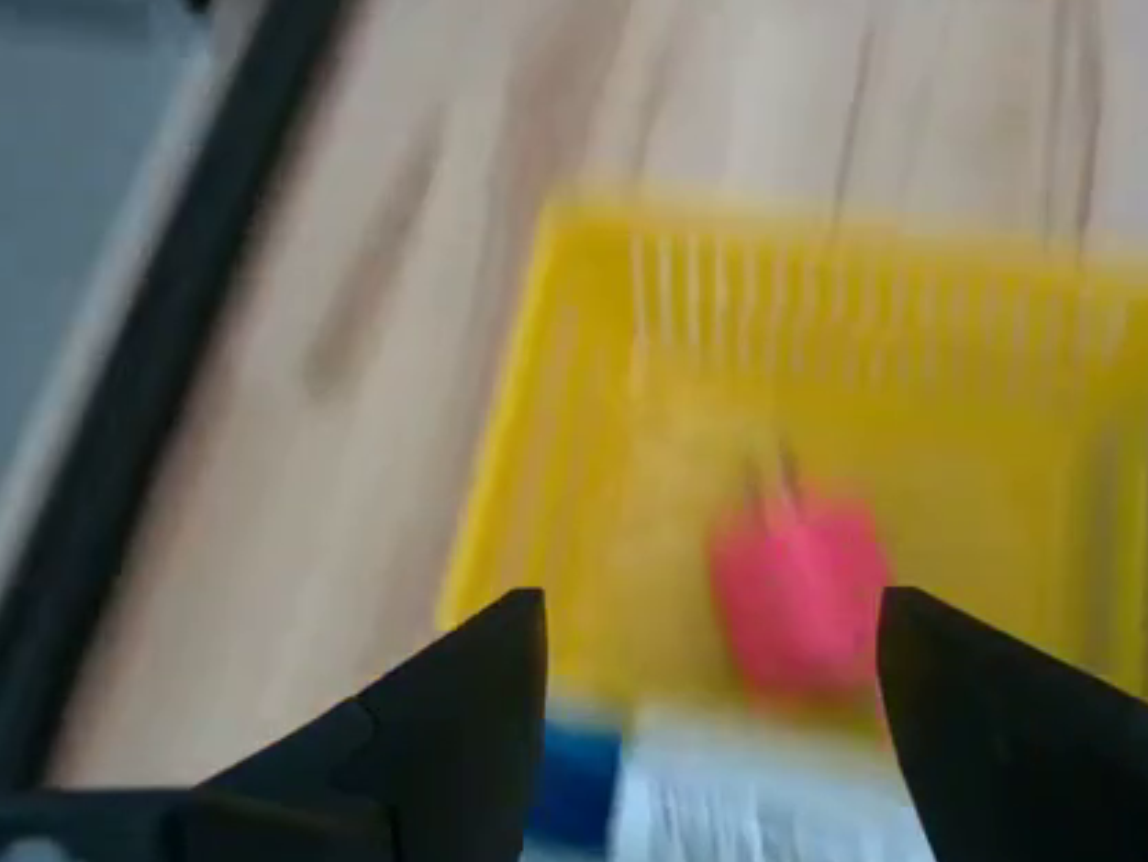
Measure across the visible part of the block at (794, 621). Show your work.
Real size: about 5.3 cm
Endpoints: (791, 698), (801, 486)
Size in pixels = sqrt((801 - 791)^2 + (698 - 486)^2) = 212 px
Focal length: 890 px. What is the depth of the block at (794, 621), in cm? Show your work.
Distance = focal length * real size / size in pixels = 890 * 5.3 / 212 = 22.2 cm
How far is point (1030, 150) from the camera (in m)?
0.279
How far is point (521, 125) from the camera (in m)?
0.303
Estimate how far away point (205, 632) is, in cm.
25.7
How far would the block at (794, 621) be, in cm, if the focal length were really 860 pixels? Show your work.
Distance = focal length * real size / size in pixels = 860 * 5.3 / 212 = 21.5 cm
